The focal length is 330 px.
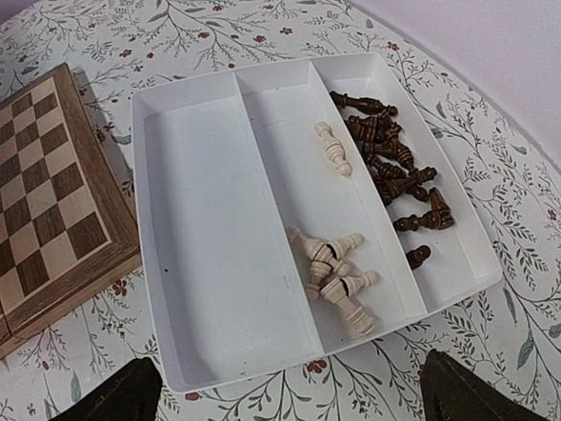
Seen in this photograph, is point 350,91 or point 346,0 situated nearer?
point 350,91

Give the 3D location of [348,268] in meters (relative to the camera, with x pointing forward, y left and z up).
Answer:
(0.237, -0.051, -0.043)

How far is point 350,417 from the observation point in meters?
0.202

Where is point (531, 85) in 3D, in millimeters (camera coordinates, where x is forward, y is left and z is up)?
(316, -330, 166)

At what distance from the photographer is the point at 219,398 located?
8.05 inches

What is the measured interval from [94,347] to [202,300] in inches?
3.89

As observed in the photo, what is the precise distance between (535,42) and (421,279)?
0.333 metres

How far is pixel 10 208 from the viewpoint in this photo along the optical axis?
0.229m

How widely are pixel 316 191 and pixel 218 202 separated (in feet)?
0.276

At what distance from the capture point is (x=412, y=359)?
0.222 m

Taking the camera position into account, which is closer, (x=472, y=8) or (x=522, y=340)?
(x=522, y=340)

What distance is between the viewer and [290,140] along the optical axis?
30.1 centimetres

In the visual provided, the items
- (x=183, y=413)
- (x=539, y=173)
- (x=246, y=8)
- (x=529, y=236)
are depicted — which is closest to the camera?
(x=183, y=413)

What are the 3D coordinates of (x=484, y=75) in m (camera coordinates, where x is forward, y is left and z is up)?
(0.370, -0.288, 0.192)

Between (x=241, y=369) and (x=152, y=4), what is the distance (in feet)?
1.679

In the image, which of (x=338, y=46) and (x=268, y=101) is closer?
(x=268, y=101)

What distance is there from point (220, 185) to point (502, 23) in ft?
1.305

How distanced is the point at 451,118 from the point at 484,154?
0.057 metres

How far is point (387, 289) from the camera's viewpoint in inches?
9.61

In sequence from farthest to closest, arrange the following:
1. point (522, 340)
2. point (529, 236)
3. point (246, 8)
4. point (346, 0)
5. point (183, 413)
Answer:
1. point (346, 0)
2. point (246, 8)
3. point (529, 236)
4. point (522, 340)
5. point (183, 413)

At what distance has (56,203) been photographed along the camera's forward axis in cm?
23.5

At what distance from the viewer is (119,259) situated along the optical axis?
0.219m

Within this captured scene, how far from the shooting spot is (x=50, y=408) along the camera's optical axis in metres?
0.184
